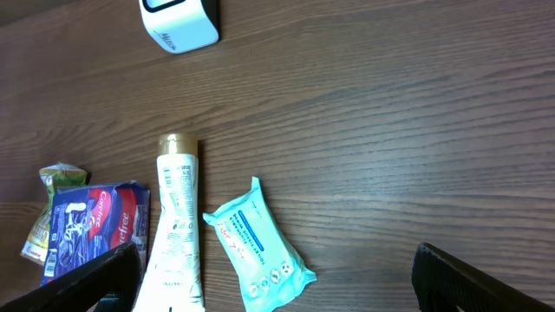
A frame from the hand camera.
The three-part move needed to put the fingertips on the white scanner is 12.2 cm to the left, 7.8 cm up and 31.9 cm forward.
Lining my fingers up with the purple pack takes a sideways move of 20.6 cm to the left.
The scene depth at the pale green printed packet is 27.9 cm.
To line the gripper up with the white tube, it needs to move 11.7 cm to the left.
In image space, the end effector points at the pale green printed packet after moving down.
Along the camera's viewing axis, the white tube is 30.9 cm out.
